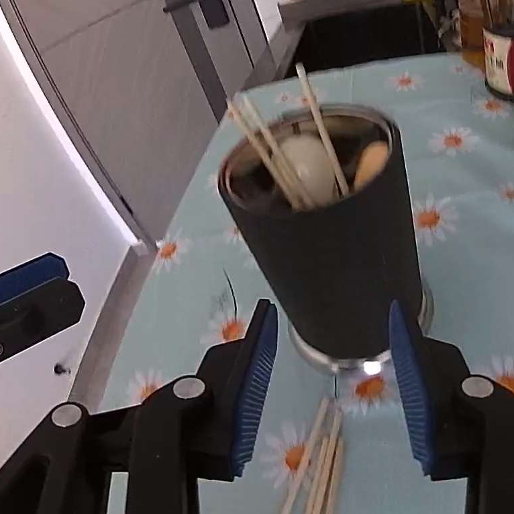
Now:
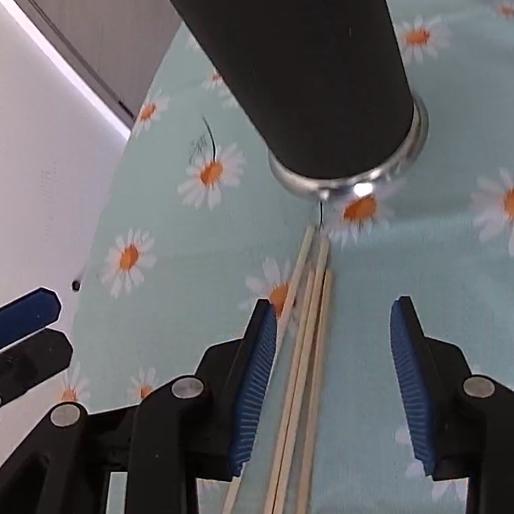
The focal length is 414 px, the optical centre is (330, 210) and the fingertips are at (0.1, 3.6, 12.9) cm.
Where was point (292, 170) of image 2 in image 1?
[312, 345]
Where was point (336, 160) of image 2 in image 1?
[353, 342]
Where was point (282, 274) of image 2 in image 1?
[298, 436]
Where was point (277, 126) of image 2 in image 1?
[299, 305]
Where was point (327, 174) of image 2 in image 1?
[344, 354]
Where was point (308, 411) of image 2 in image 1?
out of view
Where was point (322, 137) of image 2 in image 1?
[340, 320]
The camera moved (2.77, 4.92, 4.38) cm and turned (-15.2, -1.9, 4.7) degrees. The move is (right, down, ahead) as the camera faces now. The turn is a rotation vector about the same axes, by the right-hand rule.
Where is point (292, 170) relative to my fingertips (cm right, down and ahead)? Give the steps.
Match in image 1: (312, 345)
Lens distortion: too large to triangulate
Depth by eye ≈ 28.0 cm
Right of the camera = (x − centre x) × depth ÷ focal length = (292 − 330) × 28.0 ÷ 414 = -2.6 cm
Down from the camera = (y − centre y) × depth ÷ focal length = (170 − 210) × 28.0 ÷ 414 = -2.7 cm
Offset = (right, down, depth) − fingertips = (-2.6, -2.7, 28.0) − (0.1, 3.6, 12.9) = (-2.7, -6.3, 15.1) cm
Between the fingers? no
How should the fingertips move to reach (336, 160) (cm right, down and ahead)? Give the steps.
Match in image 1: (353, 342)
Lens distortion: too large to triangulate
Depth by eye ≈ 25.3 cm
Right of the camera = (x − centre x) × depth ÷ focal length = (336 − 330) × 25.3 ÷ 414 = 0.4 cm
Down from the camera = (y − centre y) × depth ÷ focal length = (160 − 210) × 25.3 ÷ 414 = -3.1 cm
Offset = (right, down, depth) − fingertips = (0.4, -3.1, 25.3) − (0.1, 3.6, 12.9) = (0.3, -6.7, 12.4) cm
Between the fingers? no
